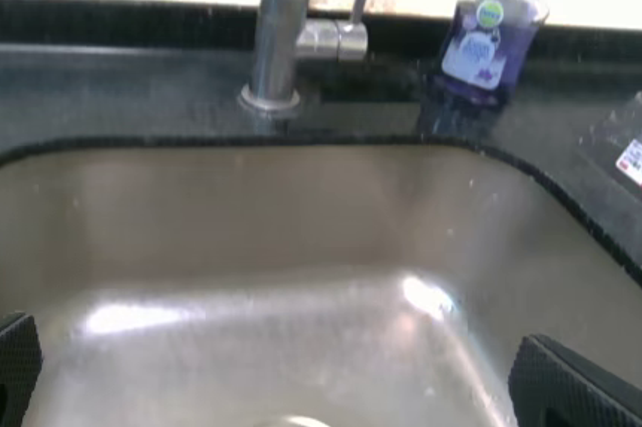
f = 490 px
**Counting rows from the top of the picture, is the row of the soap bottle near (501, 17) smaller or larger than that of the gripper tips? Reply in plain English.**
The row number is smaller for the soap bottle near (501, 17).

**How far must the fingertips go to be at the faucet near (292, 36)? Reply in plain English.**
Distance is 0.308m.

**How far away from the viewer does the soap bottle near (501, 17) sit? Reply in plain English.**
Maybe 0.439m.

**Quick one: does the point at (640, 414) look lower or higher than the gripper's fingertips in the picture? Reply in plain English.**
The point at (640, 414) is lower in the picture.

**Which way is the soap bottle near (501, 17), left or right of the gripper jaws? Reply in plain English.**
From what I can see, right.

